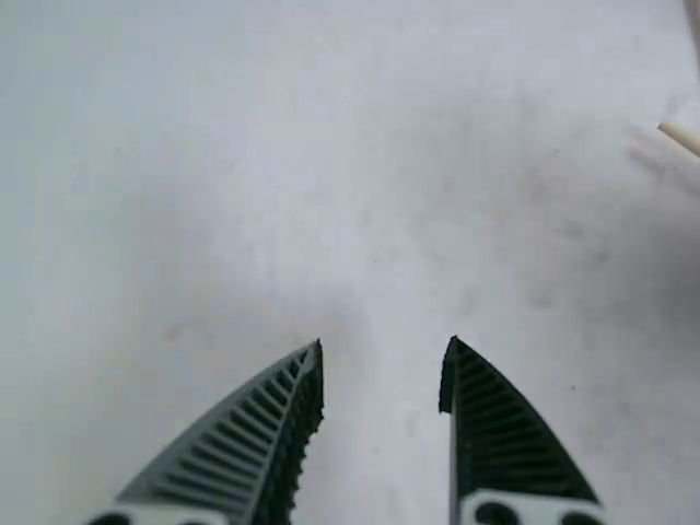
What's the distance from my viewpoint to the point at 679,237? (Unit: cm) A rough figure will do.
The point at 679,237 sits about 17 cm away.

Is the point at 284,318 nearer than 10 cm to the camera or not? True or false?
False.

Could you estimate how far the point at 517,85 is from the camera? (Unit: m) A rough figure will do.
The depth is 0.20 m.

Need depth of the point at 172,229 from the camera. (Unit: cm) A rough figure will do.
It's about 21 cm away.

